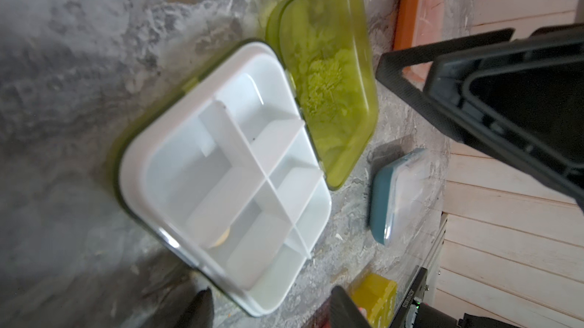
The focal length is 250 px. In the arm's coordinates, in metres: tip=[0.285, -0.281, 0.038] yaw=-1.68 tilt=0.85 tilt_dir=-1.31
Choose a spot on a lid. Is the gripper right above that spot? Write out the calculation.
Lid: pixel (318, 36)
Going straight down, the gripper lands at: (265, 294)
Offset right in the image ≈ 0.053 m
Offset up in the image ≈ 0.100 m
Image right, in the arm's axes = (cos(yaw), sin(yaw)) = (cos(-1.68), sin(-1.68)) = (-0.109, -0.994)
Image up, in the arm's axes = (-sin(yaw), cos(yaw)) = (0.994, -0.109)
Move = offset right × image right + offset up × image up = 0.053 × (-0.109, -0.994) + 0.100 × (0.994, -0.109) = (0.094, -0.064) m
Target = tip + move = (0.285, -0.281) + (0.094, -0.064) = (0.379, -0.345) m
Length of the move = √(0.094² + (-0.064)²) = 0.114 m
Lined up (within 0.02 m)? 0.114 ≥ 0.02, so no
